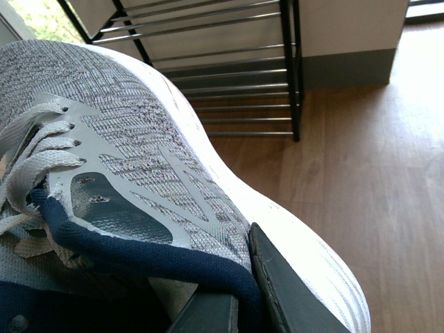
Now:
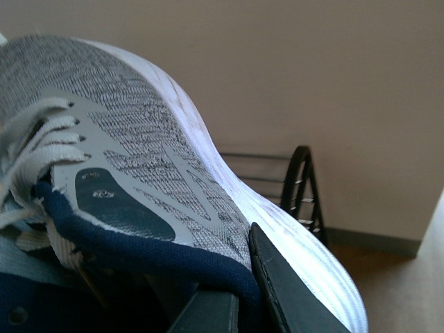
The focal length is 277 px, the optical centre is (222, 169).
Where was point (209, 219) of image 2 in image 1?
moved
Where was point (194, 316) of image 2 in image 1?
on the gripper
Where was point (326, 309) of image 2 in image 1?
on the gripper
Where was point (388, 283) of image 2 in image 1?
hidden
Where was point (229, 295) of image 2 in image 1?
on the gripper
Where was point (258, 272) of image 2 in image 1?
on the gripper
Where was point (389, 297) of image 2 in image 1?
hidden
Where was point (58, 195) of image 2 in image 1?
on the gripper
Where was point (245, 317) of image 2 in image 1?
on the gripper
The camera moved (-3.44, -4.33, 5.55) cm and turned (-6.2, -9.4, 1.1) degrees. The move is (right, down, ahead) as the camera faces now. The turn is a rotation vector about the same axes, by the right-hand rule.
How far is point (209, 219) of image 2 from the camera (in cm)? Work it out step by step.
Match in image 1: it moved, so can't triangulate
Depth ~ 8.1 cm
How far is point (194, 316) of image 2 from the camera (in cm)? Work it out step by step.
Match in image 1: it moves with the camera, so can't triangulate
Depth ~ 5.8 cm
